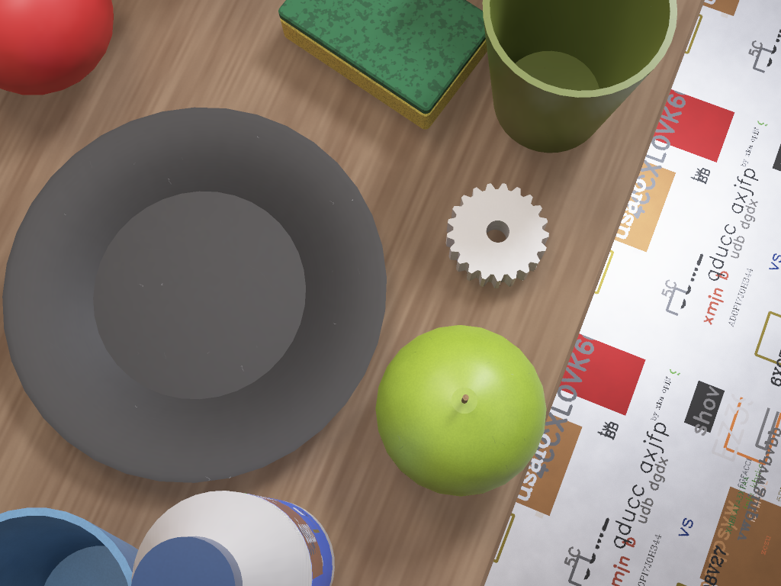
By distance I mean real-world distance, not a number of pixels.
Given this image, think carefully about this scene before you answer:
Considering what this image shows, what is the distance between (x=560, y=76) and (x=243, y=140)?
0.16m

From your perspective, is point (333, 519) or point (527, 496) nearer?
point (333, 519)

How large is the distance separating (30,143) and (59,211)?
0.159ft

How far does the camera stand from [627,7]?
0.46 meters

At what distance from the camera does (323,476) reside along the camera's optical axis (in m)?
0.48

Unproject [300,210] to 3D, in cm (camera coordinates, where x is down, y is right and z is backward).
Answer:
(-4.1, -4.4, -49.7)

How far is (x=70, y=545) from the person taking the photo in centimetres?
45.4

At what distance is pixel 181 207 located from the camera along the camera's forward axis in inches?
19.84

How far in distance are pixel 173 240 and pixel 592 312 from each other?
841 millimetres

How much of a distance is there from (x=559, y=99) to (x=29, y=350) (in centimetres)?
27.0

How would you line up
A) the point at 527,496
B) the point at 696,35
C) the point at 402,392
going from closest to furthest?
the point at 402,392
the point at 527,496
the point at 696,35

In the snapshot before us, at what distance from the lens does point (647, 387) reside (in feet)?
4.06

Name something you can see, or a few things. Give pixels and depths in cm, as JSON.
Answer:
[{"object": "gear", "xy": [504, 219], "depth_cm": 48.7}, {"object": "sponge", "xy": [393, 47], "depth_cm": 49.6}]

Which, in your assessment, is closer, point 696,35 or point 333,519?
point 333,519

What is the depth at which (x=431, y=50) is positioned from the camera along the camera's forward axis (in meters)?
0.50

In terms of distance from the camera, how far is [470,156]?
1.678ft

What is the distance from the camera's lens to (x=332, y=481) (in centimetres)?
47.6

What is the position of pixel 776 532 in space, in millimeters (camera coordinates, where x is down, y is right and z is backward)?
(283, 456, -1196)
